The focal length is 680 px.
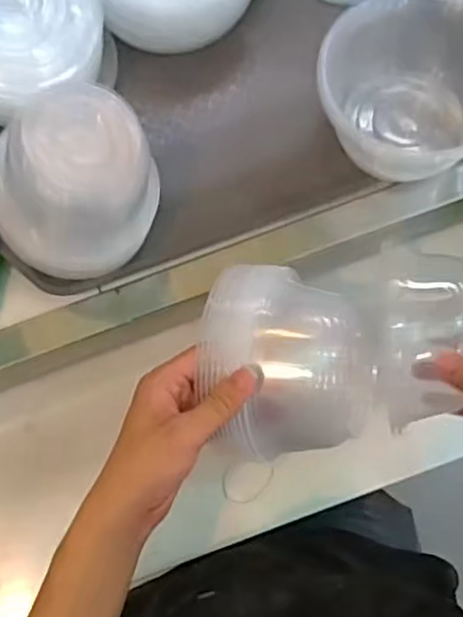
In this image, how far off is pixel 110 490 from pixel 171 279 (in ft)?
0.858

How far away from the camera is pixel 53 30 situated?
513 millimetres

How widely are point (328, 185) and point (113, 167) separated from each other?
18.0 cm

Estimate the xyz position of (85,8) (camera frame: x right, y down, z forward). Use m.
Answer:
(-0.105, -0.208, 0.519)

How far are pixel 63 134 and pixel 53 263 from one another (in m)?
0.098

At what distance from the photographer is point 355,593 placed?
0.376 m

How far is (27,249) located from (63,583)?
241 mm

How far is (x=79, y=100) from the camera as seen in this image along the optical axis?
446 mm

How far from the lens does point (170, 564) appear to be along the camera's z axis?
0.582m

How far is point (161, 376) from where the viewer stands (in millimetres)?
427

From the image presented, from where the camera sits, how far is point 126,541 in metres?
0.392

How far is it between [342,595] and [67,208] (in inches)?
12.07

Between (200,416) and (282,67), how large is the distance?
30.7cm

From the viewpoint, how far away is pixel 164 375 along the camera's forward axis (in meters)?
0.427

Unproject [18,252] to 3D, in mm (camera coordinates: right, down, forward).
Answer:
(-155, -39, 501)

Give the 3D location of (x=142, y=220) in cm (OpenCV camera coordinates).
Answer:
(-6.6, -6.2, 50.7)

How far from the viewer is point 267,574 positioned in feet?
1.392

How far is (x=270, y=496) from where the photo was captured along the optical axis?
24.52 inches
